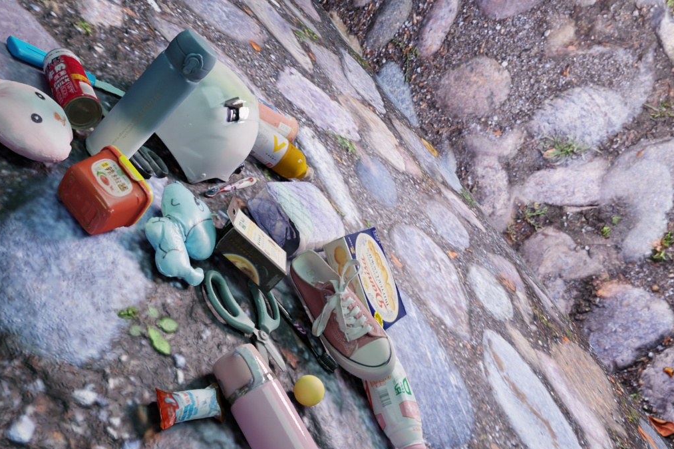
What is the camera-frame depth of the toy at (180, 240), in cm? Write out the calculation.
Opposite edges: (180, 182), (180, 278)
True size across the line of sight ≈ 13.2 cm
Size in the image = 278 - 182 = 96 px
Focal length ≈ 610 px
Depth = focal length * true size / size in the image = 610 * 13.2 / 96 = 83.9 cm
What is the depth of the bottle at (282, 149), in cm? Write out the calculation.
Opposite edges: (256, 137), (312, 175)
True size across the line of sight ≈ 13.6 cm
Size in the image = sqrt((312 - 256)^2 + (175 - 137)^2) = 68 px
Depth = focal length * true size / size in the image = 610 * 13.6 / 68 = 122.0 cm
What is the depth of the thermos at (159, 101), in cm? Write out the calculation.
Opposite edges: (200, 36), (90, 155)
True size across the line of sight ≈ 21.6 cm
Size in the image = sqrt((200 - 90)^2 + (155 - 36)^2) = 162 px
Depth = focal length * true size / size in the image = 610 * 21.6 / 162 = 81.3 cm
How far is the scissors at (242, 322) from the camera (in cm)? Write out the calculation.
Opposite edges: (203, 296), (285, 364)
True size across the line of sight ≈ 14.6 cm
Size in the image = sqrt((285 - 203)^2 + (364 - 296)^2) = 107 px
Depth = focal length * true size / size in the image = 610 * 14.6 / 107 = 83.2 cm
